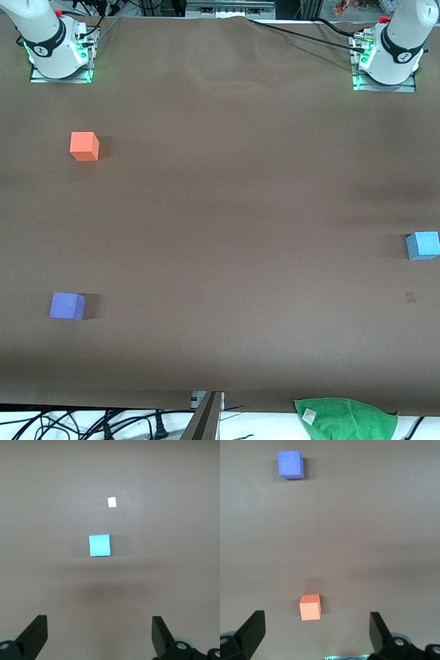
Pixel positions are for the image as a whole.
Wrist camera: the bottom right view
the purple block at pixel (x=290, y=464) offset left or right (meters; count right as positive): -0.09
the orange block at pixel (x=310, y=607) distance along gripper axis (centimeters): 40
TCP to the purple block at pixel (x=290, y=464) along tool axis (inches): 14
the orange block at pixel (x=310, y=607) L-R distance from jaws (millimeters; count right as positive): -52
